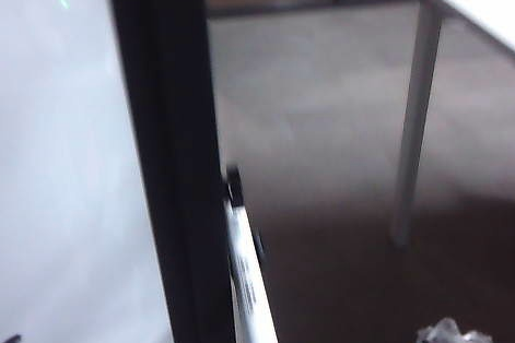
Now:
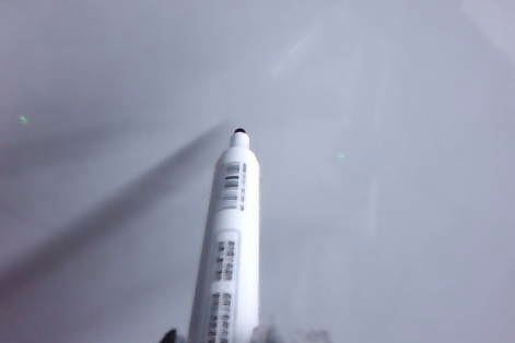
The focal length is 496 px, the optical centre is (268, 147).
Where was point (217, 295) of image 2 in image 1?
moved
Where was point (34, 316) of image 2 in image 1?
out of view
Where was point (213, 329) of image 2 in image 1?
moved
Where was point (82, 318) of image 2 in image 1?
out of view
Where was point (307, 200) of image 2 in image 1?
out of view
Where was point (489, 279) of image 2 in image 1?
out of view
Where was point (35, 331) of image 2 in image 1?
out of view
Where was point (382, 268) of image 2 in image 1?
out of view
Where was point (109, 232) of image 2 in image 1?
out of view
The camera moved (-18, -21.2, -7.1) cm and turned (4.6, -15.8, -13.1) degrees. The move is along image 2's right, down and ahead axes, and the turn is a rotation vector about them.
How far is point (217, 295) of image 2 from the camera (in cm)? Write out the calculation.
Match in image 1: it moved, so can't triangulate
Estimated depth ≈ 10.1 cm
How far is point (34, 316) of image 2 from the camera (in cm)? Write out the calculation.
Match in image 1: out of view, so can't triangulate
Estimated depth ≈ 30.4 cm
